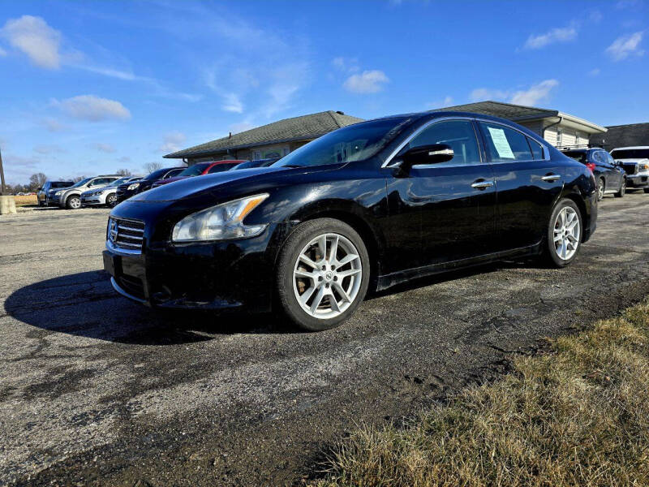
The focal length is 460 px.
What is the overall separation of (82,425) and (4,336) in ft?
5.40

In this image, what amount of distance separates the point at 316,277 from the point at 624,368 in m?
1.77

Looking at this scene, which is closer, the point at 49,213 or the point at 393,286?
the point at 393,286

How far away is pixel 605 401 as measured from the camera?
6.35ft

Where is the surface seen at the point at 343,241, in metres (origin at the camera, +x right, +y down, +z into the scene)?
(0.13, -0.01, 3.16)

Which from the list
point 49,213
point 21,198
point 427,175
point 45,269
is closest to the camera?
point 427,175

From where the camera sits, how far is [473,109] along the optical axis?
2477cm

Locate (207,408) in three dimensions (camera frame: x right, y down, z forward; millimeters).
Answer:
(-527, 742, 2049)

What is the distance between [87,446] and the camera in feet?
5.85

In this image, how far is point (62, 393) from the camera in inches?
88.0

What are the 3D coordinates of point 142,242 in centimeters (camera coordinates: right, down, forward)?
(-115, -1, 287)

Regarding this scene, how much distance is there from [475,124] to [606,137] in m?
42.5

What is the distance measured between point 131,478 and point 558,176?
4.57 m

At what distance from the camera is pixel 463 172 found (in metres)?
3.82

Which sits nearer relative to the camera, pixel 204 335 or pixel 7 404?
pixel 7 404

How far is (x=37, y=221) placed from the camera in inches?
545

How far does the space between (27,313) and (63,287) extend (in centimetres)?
84

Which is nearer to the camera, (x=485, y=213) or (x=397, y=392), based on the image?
(x=397, y=392)

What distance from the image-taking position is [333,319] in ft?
10.2

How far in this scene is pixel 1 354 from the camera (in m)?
2.77

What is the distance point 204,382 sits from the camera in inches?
91.3

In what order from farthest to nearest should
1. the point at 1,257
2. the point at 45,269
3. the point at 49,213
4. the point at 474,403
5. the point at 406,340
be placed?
1. the point at 49,213
2. the point at 1,257
3. the point at 45,269
4. the point at 406,340
5. the point at 474,403

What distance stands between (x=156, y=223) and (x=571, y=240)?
4.28m
